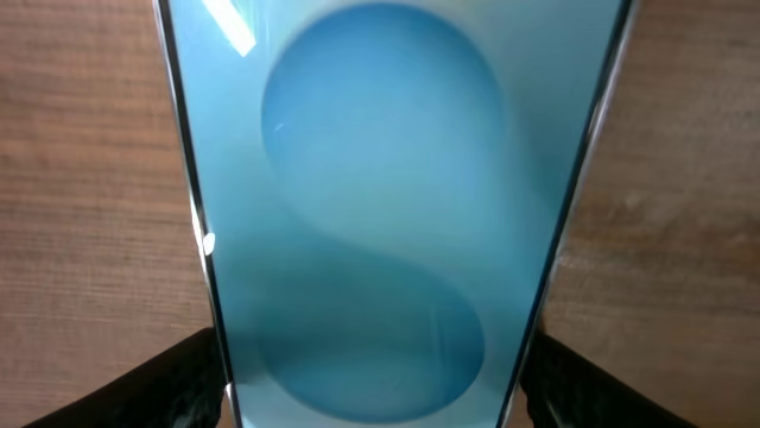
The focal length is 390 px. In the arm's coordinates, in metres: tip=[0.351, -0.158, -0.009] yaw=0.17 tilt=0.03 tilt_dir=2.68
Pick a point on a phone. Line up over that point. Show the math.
Phone: pixel (388, 120)
Where the gripper would land: (377, 351)
Offset right in the image: about 0.003 m
Offset up in the image: about 0.058 m
Image right, in the arm's axes = (cos(yaw), sin(yaw)) = (cos(0.17), sin(0.17)) = (0.986, 0.169)
Image up, in the arm's axes = (-sin(yaw), cos(yaw)) = (-0.169, 0.986)
Move = offset right * image right + offset up * image up = 0.003 * (0.986, 0.169) + 0.058 * (-0.169, 0.986) = (-0.007, 0.058) m
New position = tip + move = (0.351, -0.158) + (-0.007, 0.058) = (0.344, -0.100) m
Distance to move = sqrt((-0.007)^2 + 0.058^2) = 0.058 m
Lined up before moving (within 0.02 m)? 0.058 >= 0.02, so no
